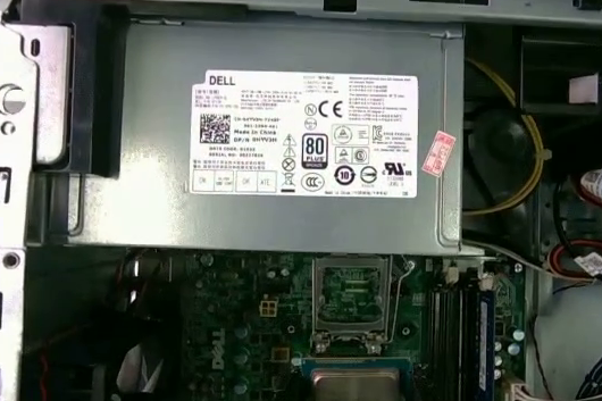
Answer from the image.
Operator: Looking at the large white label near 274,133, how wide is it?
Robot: 4.2 centimeters.
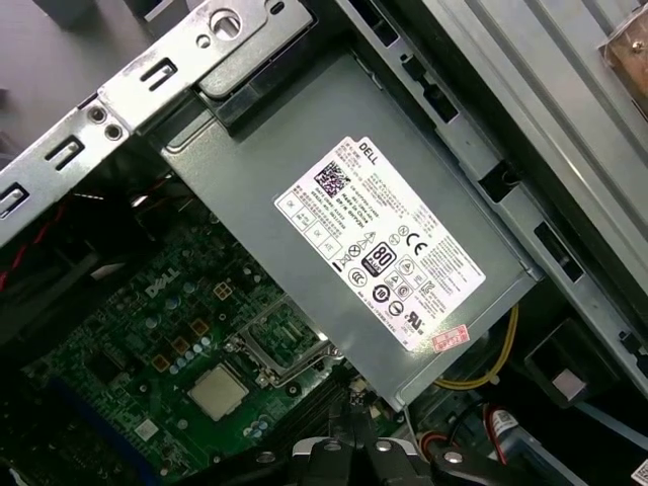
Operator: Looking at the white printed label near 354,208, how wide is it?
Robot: 4.2 centimeters.
